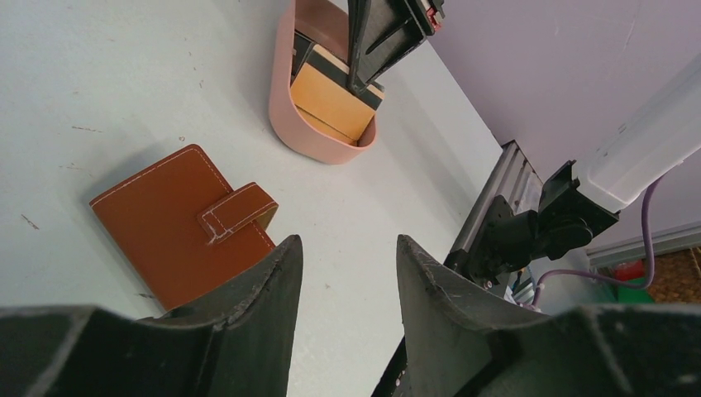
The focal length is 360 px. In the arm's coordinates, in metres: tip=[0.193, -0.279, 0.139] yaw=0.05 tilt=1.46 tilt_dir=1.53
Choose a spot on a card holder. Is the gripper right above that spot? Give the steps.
Card holder: pixel (186, 225)
Where the gripper would land: (227, 306)
Offset right in the picture ≈ -0.044 m
Offset up in the picture ≈ 0.034 m
Picture right, in the arm's axes = (cos(yaw), sin(yaw)) = (cos(0.05), sin(0.05)) = (0.999, 0.050)
Picture up, in the arm's axes = (-sin(yaw), cos(yaw)) = (-0.050, 0.999)
Move = offset right · picture right + offset up · picture up = -0.044 · (0.999, 0.050) + 0.034 · (-0.050, 0.999) = (-0.046, 0.032) m
Target = tip + move = (0.193, -0.279) + (-0.046, 0.032) = (0.147, -0.247) m
Length of the move = √((-0.046)² + 0.032²) = 0.056 m
Lined up (within 0.02 m)? 0.056 ≥ 0.02, so no
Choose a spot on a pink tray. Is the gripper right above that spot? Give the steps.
Pink tray: pixel (315, 16)
Where the gripper would land: (227, 306)
Offset right in the picture ≈ 0.031 m
Offset up in the picture ≈ 0.321 m
Picture right, in the arm's axes = (cos(yaw), sin(yaw)) = (cos(0.05), sin(0.05)) = (0.999, 0.050)
Picture up, in the arm's axes = (-sin(yaw), cos(yaw)) = (-0.050, 0.999)
Move = offset right · picture right + offset up · picture up = 0.031 · (0.999, 0.050) + 0.321 · (-0.050, 0.999) = (0.015, 0.322) m
Target = tip + move = (0.193, -0.279) + (0.015, 0.322) = (0.208, 0.043) m
Length of the move = √(0.015² + 0.322²) = 0.322 m
Lined up (within 0.02 m)? 0.322 ≥ 0.02, so no
